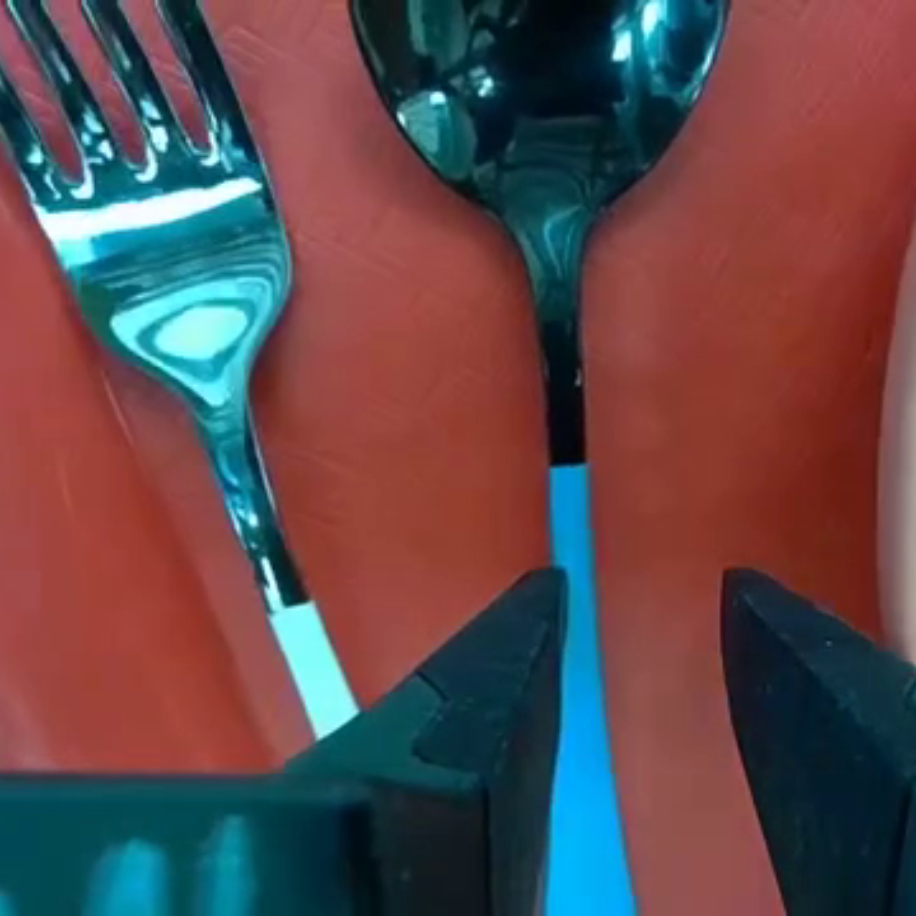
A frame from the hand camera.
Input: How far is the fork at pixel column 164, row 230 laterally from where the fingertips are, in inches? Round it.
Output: left: 2 in
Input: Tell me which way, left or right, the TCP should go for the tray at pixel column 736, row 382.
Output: right
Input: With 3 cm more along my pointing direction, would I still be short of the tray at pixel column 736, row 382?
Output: no
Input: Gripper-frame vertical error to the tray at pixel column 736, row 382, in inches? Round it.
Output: up: 1 in
